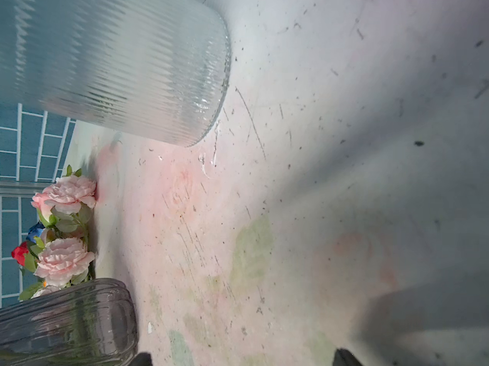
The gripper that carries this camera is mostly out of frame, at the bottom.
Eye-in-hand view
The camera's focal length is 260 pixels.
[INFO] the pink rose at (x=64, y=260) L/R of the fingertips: left
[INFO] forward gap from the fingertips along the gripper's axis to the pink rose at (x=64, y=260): 25.2 cm
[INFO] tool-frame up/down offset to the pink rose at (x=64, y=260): down by 14.5 cm
